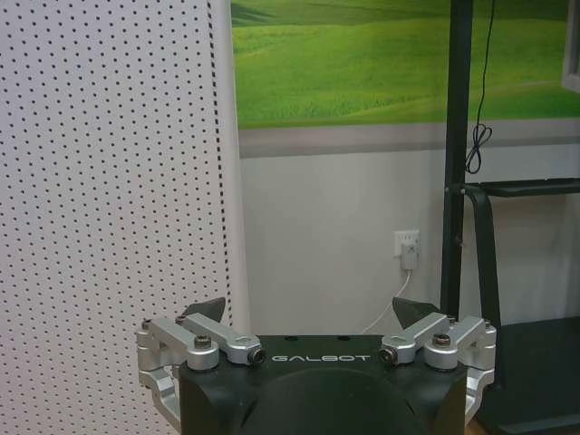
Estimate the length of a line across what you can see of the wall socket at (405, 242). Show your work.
True size ≈ 7.9 cm
Edges: (394, 242), (418, 242)
Size in pixels = 418 - 394 = 24 px
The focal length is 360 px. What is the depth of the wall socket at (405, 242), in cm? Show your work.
Distance = focal length × true size / size in pixels = 360 × 7.9 / 24 = 118.5 cm
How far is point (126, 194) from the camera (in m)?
0.545
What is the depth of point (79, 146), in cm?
52.6
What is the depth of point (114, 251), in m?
0.557
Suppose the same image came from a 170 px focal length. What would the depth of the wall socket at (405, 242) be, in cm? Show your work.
Distance = focal length × true size / size in pixels = 170 × 7.9 / 24 = 56.0 cm
